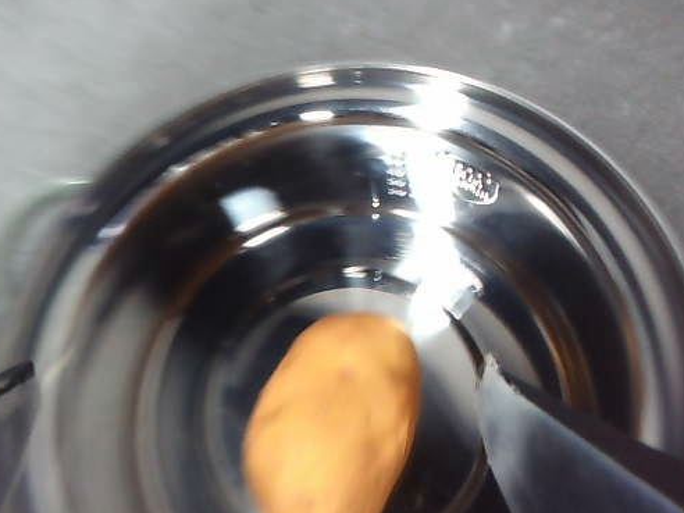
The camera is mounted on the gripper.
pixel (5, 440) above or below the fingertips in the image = below
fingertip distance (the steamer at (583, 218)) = 13.3 centimetres
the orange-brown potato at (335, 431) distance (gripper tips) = 10.3 centimetres
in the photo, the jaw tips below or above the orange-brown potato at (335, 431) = above
